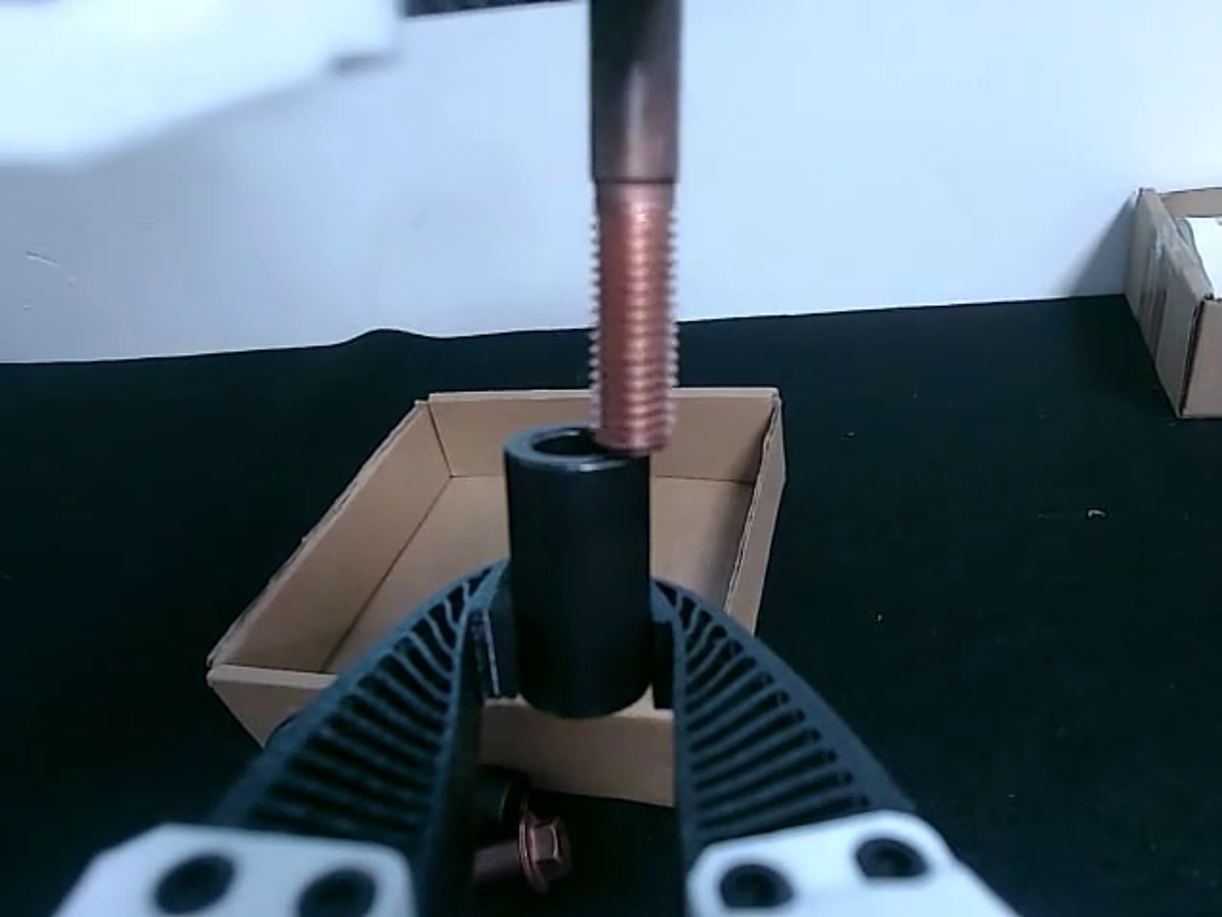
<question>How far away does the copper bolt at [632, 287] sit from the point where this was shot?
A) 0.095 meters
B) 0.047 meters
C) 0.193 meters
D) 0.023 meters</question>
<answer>A</answer>
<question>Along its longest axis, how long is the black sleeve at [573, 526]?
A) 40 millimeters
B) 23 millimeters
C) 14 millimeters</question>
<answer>A</answer>
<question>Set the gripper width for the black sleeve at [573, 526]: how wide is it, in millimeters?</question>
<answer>19 millimeters</answer>
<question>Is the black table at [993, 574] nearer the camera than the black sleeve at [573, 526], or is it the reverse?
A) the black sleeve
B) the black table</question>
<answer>A</answer>
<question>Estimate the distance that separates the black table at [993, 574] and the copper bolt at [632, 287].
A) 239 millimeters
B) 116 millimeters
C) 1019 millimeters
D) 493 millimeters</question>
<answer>A</answer>
